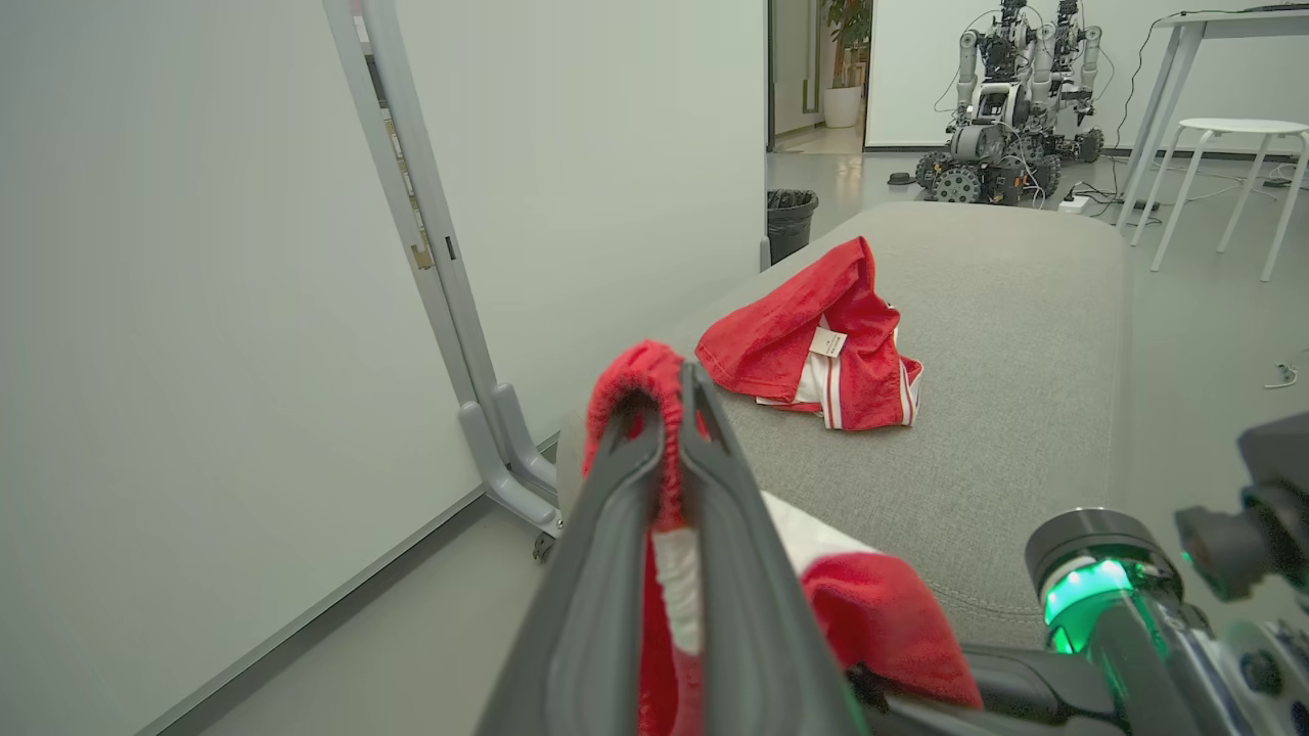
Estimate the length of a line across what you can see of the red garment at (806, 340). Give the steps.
Real size ≈ 15.8 cm
Endpoints: (775, 290), (863, 429)
Size in the image = √((863 - 775)² + (429 - 290)²) = 165 px
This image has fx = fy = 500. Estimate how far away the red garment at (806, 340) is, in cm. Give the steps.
Distance from the camera = focal length · real size / size in the image = 500 · 15.8 / 165 = 47.9 cm
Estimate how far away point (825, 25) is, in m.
4.309
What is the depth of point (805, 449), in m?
0.465
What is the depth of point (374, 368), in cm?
69.6
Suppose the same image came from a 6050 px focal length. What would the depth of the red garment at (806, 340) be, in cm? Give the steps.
Distance from the camera = focal length · real size / size in the image = 6050 · 15.8 / 165 = 579.3 cm
